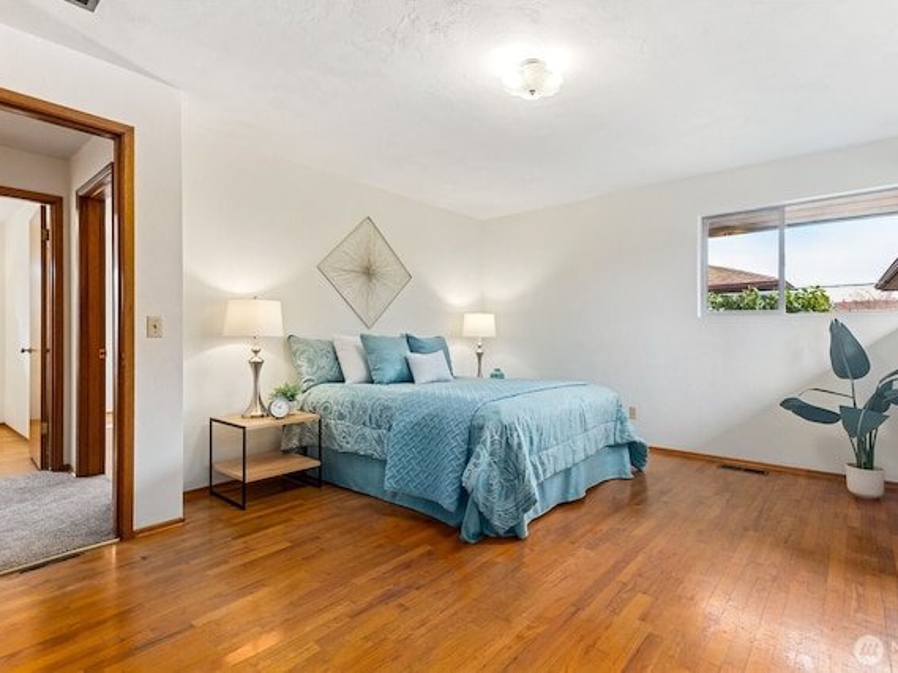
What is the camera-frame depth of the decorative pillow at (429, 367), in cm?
390.3
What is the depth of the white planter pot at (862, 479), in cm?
313.1
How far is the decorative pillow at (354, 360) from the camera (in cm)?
379.9
